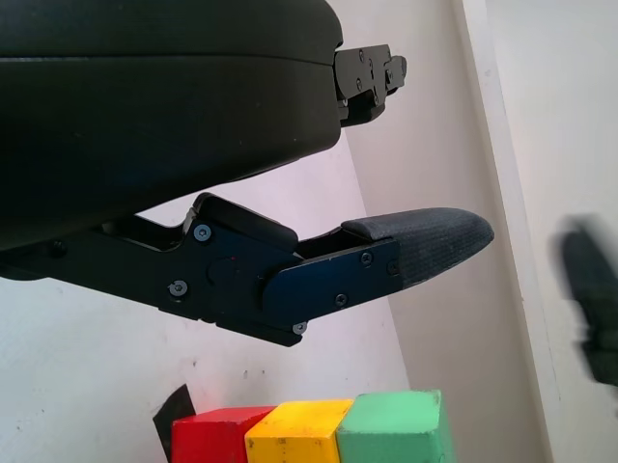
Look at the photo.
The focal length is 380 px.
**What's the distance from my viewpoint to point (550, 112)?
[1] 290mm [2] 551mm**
2

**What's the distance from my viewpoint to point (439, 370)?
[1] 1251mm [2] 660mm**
2

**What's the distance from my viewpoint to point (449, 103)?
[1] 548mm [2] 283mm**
1

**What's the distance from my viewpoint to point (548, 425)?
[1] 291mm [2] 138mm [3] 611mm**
3

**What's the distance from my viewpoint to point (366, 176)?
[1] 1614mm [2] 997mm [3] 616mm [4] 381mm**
3

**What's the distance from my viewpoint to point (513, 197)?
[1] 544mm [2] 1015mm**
1

